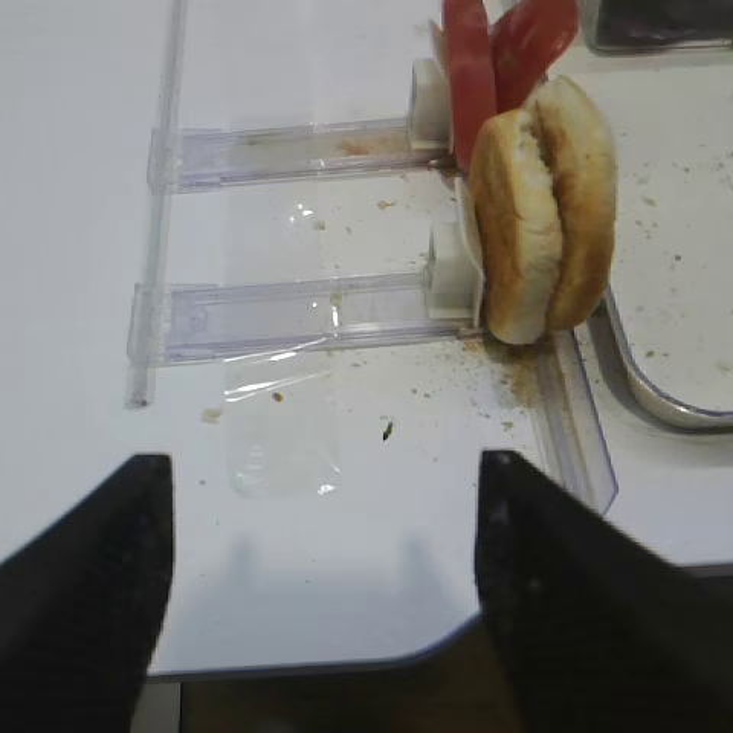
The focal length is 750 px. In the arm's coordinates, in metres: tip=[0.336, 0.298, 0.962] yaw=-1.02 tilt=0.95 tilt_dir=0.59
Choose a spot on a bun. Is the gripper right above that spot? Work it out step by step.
Bun: at (519, 222)
Spot straight below the gripper: (345, 668)
Gap right in the image: about 0.064 m
Gap up in the image: about 0.125 m
Image right, in the arm's axes = (cos(yaw), sin(yaw)) = (cos(-1.02), sin(-1.02)) = (0.523, -0.852)
Image up, in the arm's axes = (-sin(yaw), cos(yaw)) = (0.852, 0.523)
Move = gap right * image right + gap up * image up = 0.064 * (0.523, -0.852) + 0.125 * (0.852, 0.523) = (0.140, 0.011) m
Target = tip + move = (0.336, 0.298) + (0.140, 0.011) = (0.476, 0.309) m
Distance to move = sqrt(0.140^2 + 0.011^2) = 0.140 m
Lined up (within 0.02 m)? 0.140 >= 0.02, so no
